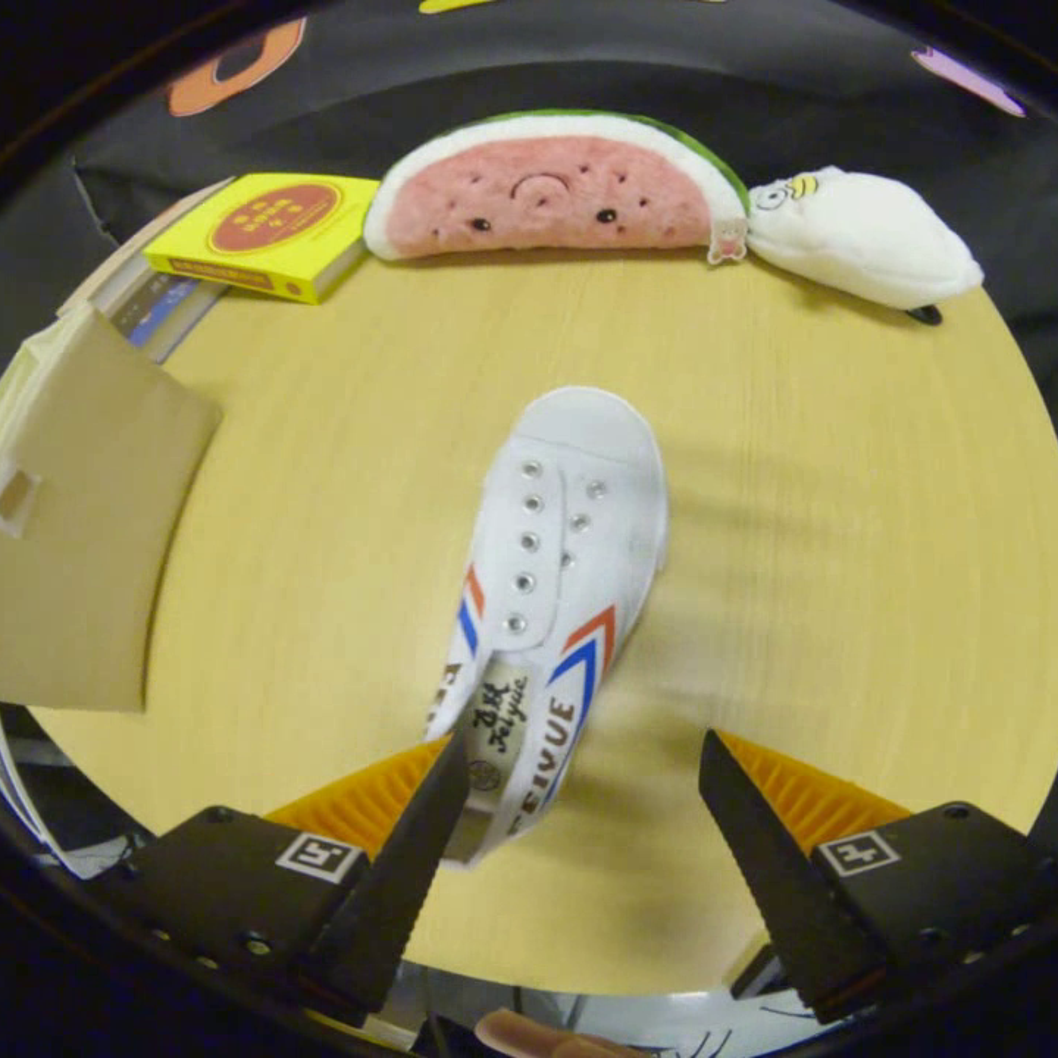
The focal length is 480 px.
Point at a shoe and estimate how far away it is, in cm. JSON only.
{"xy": [560, 572], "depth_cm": 17.7}
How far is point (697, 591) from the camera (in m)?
0.22
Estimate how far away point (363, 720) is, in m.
0.19
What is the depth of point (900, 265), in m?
0.22
